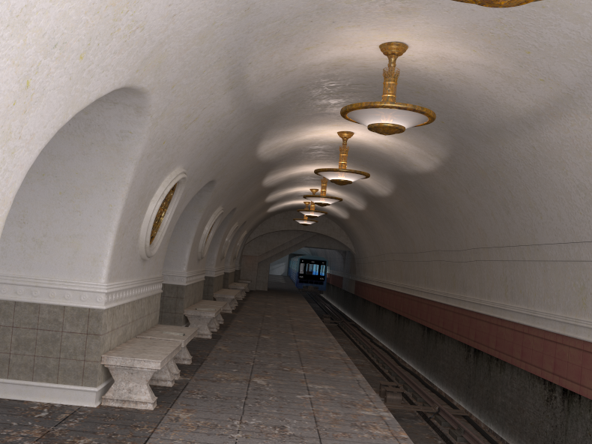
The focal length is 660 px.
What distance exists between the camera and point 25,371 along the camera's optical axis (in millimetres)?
6449

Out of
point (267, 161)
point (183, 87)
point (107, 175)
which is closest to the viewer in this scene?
point (183, 87)

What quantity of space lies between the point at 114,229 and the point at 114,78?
235 cm

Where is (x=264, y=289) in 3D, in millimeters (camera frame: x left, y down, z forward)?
(1576, 3393, 33447)

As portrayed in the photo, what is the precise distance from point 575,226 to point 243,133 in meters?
4.60

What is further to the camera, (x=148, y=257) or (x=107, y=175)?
(x=148, y=257)

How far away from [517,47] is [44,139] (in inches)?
179

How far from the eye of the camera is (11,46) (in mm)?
3128

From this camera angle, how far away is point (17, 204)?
6.47 meters

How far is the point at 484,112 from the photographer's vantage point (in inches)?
334

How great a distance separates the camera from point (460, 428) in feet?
35.8

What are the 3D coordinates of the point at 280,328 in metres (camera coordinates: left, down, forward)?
(0.37, 2.53, 15.78)

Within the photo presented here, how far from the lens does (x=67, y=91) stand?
13.0 ft

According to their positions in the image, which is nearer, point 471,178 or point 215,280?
point 471,178

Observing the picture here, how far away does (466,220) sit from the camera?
41.5 feet

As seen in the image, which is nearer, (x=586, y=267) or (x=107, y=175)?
(x=107, y=175)

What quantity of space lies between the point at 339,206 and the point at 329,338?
1094cm

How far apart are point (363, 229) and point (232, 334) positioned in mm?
12513

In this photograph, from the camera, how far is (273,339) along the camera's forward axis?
13415mm

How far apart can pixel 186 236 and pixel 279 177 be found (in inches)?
205

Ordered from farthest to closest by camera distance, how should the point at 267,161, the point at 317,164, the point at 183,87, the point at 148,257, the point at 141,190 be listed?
the point at 317,164 → the point at 267,161 → the point at 148,257 → the point at 141,190 → the point at 183,87

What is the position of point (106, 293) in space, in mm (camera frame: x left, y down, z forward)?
(1901, 716, 6544)

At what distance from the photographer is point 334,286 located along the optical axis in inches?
1719
